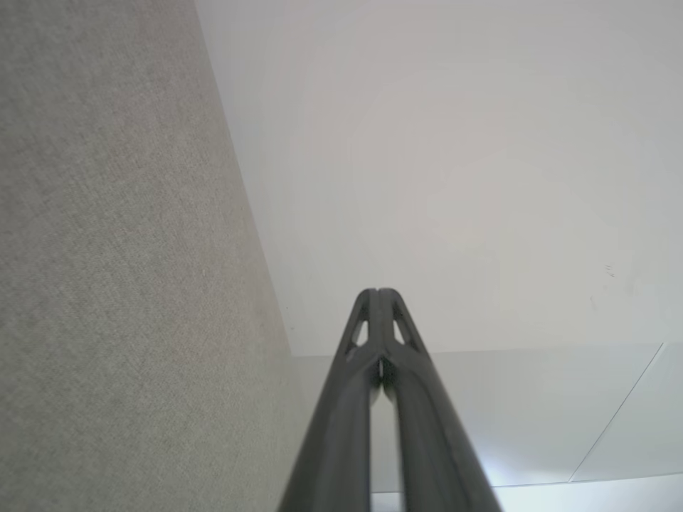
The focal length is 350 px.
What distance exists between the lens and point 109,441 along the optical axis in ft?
0.66

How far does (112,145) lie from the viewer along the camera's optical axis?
0.21 meters

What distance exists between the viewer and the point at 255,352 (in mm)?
404

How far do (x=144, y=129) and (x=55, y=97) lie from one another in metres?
0.06

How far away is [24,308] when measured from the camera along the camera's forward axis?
0.16m

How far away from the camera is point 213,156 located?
13.01 inches

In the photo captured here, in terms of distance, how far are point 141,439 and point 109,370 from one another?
54 mm

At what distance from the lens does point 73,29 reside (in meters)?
0.18

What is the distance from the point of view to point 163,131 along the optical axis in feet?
0.83

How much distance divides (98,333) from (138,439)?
74 mm

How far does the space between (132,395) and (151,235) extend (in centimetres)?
9.6

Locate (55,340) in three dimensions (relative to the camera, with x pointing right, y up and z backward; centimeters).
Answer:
(-12.8, -3.8, -17.0)

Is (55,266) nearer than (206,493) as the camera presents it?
Yes

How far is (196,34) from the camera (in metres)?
0.31

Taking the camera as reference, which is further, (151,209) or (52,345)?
(151,209)

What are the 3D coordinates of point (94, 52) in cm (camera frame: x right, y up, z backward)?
(-13.2, 10.9, -19.5)

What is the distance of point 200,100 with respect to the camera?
0.32 metres

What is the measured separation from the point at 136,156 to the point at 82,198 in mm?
52

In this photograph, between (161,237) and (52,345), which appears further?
(161,237)

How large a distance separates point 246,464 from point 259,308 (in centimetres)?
16.0

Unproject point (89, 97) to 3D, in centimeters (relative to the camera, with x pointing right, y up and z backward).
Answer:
(-13.1, 8.3, -19.2)
